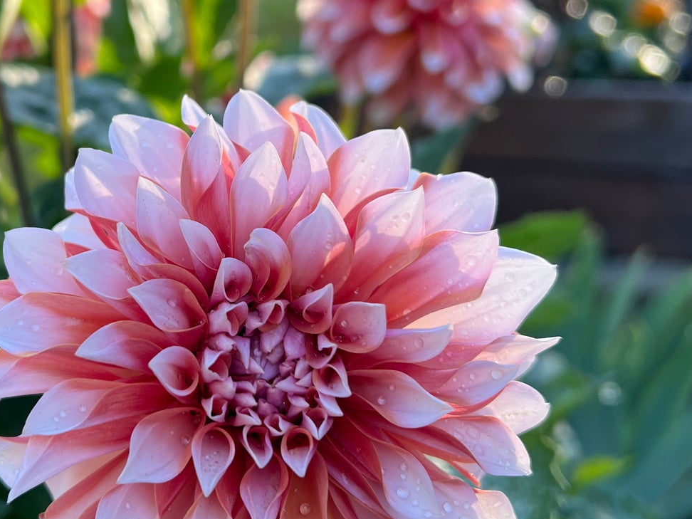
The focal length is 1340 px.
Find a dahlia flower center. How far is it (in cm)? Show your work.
Location: (270, 376)
Edge pixels: (230, 302), (311, 453)
Size in the image = sqrt((311 - 230)^2 + (453 - 302)^2) = 171 px
Actual size ≈ 3.6 cm
Depth = focal length * actual size / size in the image = 1340 * 3.6 / 171 = 28.2 cm
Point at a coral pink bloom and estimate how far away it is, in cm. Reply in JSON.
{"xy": [265, 371], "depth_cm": 28.8}
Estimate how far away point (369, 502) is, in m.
0.282
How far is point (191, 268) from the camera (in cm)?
28.7
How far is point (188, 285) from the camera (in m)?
0.286
